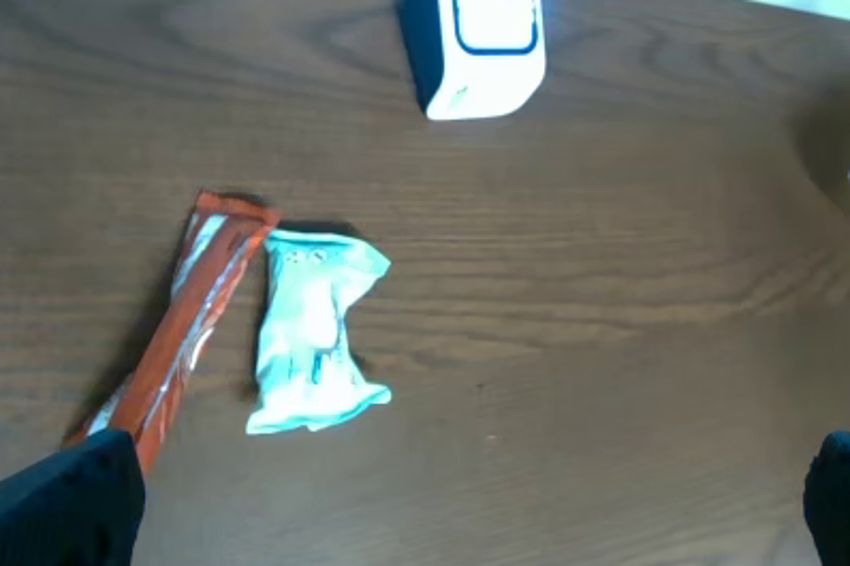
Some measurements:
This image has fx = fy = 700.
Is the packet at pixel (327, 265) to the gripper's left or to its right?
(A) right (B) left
B

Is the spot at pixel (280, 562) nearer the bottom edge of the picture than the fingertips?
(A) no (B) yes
B

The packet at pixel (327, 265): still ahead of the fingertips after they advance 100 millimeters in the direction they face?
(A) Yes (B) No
A

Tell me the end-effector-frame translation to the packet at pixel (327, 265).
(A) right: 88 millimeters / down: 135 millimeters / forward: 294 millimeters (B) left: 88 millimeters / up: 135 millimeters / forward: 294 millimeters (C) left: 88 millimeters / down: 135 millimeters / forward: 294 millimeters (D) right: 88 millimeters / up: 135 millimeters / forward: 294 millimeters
C

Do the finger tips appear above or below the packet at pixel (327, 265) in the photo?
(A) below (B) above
A

